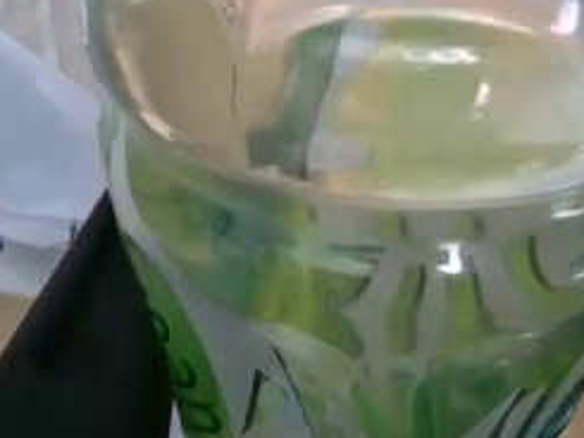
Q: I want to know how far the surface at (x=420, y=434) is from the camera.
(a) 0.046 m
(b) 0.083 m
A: b
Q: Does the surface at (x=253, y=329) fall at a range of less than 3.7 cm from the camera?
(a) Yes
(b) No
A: b
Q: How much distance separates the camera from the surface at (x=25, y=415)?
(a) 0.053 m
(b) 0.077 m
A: b
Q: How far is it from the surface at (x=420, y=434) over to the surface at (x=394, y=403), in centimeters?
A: 0.6 cm
